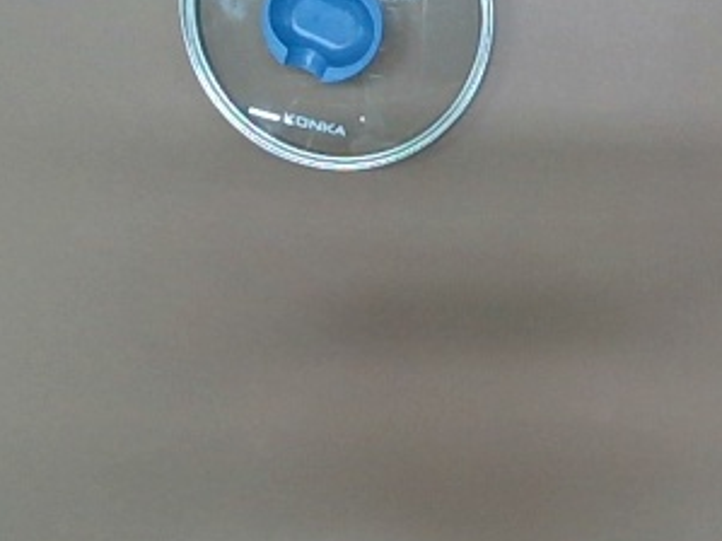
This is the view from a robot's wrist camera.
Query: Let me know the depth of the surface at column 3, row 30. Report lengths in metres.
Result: 0.552 metres
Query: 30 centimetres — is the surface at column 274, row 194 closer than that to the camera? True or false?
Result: False
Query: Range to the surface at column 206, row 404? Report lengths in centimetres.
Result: 61.3 centimetres
